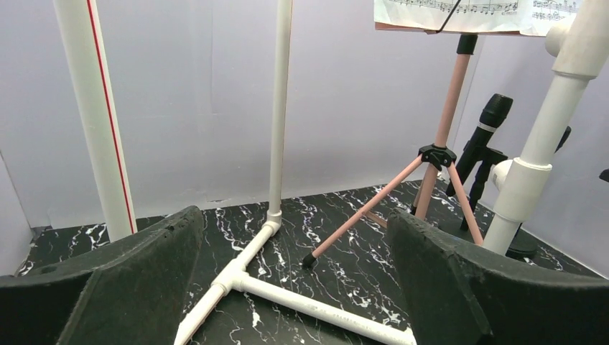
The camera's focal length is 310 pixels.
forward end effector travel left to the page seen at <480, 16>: 31.0 cm
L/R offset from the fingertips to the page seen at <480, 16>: 22.6 cm to the right
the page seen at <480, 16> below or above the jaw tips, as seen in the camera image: above
